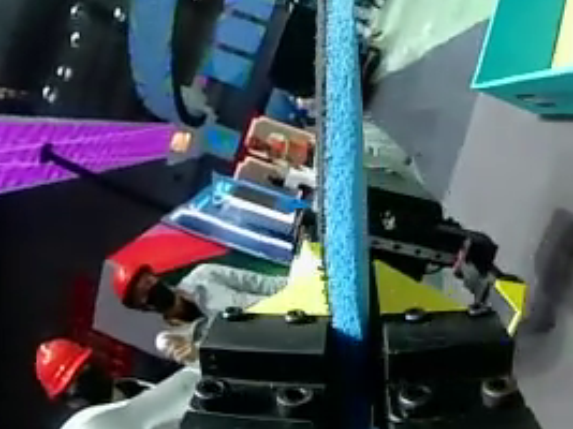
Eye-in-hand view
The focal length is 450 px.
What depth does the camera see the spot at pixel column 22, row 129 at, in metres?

approx. 6.757 metres

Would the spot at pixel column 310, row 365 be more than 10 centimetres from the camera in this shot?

no

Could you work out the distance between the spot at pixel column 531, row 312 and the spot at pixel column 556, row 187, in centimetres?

approx. 19.1 centimetres

